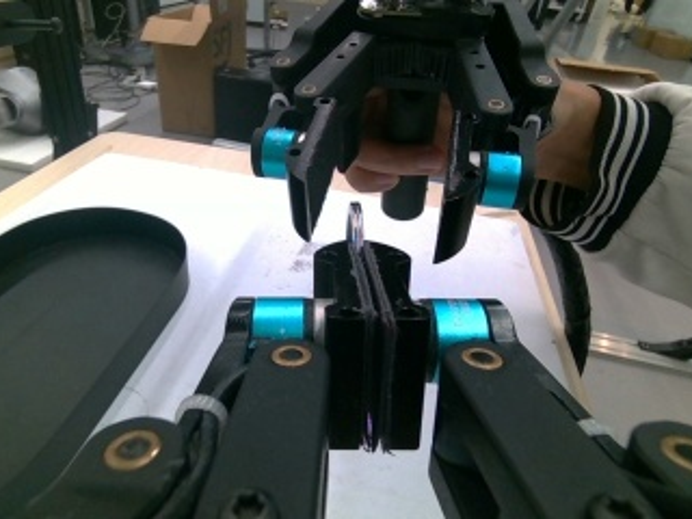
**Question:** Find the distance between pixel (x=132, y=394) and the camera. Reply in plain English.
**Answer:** It's 28.3 centimetres away.

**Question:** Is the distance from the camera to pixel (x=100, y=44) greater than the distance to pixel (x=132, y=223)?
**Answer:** Yes.

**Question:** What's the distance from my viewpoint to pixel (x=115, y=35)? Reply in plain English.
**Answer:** 314.6 centimetres.

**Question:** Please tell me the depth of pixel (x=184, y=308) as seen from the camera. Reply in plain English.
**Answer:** Approximately 35.4 centimetres.

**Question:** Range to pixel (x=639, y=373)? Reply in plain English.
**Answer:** I'd estimate 138.1 centimetres.

